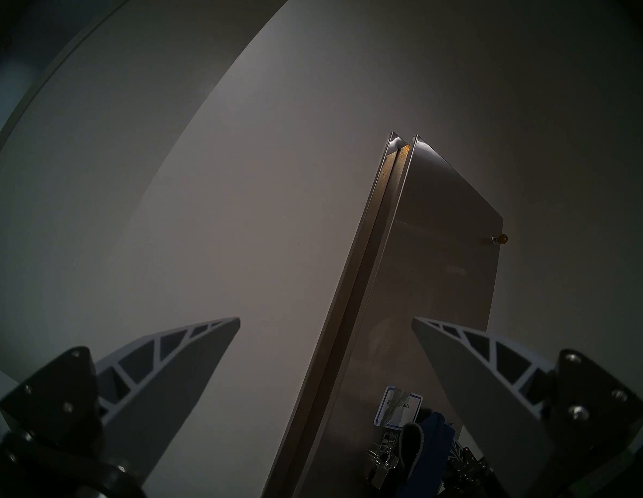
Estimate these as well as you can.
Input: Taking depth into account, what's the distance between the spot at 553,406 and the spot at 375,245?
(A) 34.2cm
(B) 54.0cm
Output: A
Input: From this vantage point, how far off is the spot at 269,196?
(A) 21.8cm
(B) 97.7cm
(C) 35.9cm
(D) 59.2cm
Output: C
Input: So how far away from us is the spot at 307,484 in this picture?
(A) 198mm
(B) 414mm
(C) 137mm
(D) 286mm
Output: D
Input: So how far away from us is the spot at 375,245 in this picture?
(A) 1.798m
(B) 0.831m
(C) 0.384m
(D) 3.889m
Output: C
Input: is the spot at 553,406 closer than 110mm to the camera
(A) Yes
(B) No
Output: A
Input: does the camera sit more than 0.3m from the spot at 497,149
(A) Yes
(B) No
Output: A
